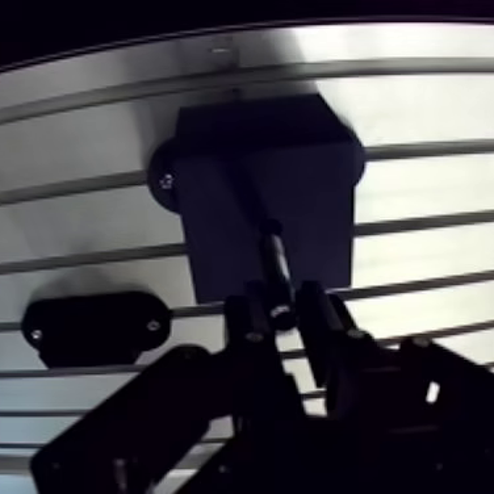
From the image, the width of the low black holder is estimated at 4.7 cm.
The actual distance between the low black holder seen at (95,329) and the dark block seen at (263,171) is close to 17.5 cm.
